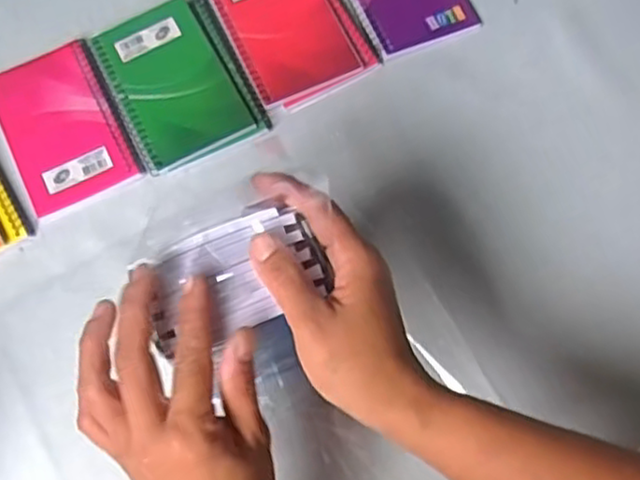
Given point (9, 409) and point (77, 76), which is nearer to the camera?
point (9, 409)

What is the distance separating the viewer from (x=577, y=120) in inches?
21.38

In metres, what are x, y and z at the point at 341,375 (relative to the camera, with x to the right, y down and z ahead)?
(0.010, 0.065, 0.338)

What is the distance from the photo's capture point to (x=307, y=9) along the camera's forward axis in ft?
1.84

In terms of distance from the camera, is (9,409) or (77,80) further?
(77,80)

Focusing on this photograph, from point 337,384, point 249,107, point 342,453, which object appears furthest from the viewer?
point 249,107

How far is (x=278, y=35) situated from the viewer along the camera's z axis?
0.55 metres

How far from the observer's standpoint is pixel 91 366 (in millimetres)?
331

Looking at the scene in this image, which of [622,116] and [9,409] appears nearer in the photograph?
[9,409]

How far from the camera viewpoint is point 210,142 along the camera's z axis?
1.726 ft

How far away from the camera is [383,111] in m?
0.53

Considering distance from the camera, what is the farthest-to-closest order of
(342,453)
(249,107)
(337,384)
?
(249,107) > (342,453) > (337,384)

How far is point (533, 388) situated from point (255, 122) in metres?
0.27

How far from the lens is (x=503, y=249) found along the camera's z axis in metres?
0.50

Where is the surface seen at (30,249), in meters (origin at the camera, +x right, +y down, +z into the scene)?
(-0.208, 0.007, 0.500)

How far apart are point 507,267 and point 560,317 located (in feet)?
0.16

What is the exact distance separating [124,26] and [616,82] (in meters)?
0.38

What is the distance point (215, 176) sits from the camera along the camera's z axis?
0.52 m

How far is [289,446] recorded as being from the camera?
45.6cm

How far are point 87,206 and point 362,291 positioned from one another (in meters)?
0.26

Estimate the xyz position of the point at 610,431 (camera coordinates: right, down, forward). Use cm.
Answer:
(17.8, 11.9, 44.0)

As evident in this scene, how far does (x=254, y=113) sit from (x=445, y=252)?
0.573ft

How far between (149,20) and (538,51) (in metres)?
0.30
